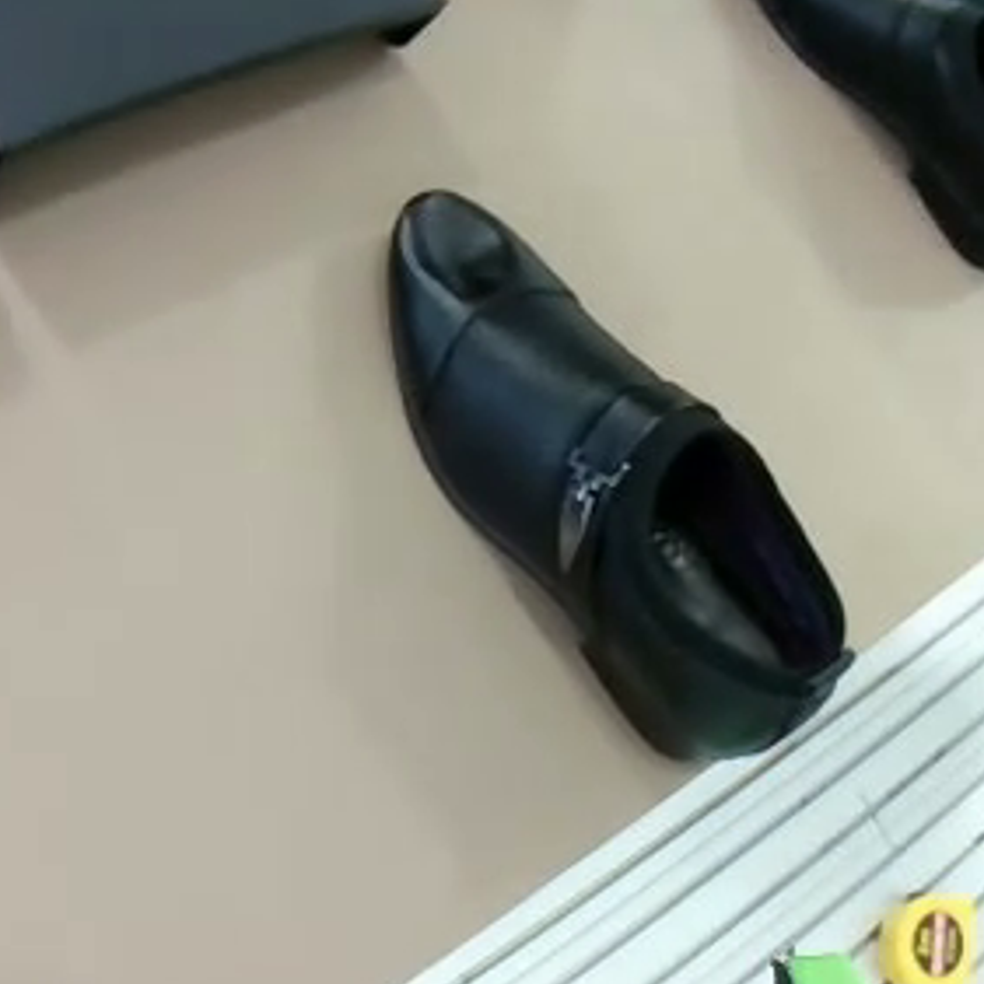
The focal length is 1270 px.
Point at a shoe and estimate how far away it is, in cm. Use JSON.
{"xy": [607, 481], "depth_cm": 46.5}
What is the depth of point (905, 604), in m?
0.591
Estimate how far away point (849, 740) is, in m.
0.726
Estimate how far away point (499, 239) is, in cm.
52.8
